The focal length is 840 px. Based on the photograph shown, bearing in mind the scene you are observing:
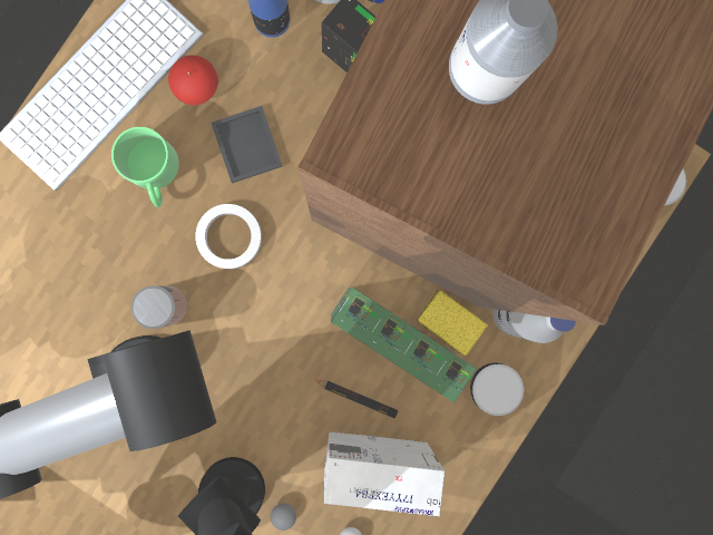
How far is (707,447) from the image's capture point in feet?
7.120

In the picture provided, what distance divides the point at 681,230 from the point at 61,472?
1.600m

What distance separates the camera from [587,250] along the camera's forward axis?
0.783 m

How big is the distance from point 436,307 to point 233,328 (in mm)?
339

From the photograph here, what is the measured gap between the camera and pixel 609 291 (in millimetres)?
783

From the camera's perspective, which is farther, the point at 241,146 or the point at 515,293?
the point at 241,146

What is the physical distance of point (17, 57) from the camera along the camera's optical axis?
213.3 cm

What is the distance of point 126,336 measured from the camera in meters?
1.404

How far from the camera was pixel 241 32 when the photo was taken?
1421mm

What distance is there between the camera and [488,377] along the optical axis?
138.7cm

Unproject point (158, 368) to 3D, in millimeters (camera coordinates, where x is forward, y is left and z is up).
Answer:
(955, 224, -114)

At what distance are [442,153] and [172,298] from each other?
643 millimetres

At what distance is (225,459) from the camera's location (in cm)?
138.5

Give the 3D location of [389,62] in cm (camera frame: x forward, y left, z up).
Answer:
(78.1, -3.0, 18.9)

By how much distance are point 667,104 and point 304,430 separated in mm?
842

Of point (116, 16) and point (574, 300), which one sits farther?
point (116, 16)

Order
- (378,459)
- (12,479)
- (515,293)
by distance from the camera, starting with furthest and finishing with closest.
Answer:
(378,459) → (12,479) → (515,293)
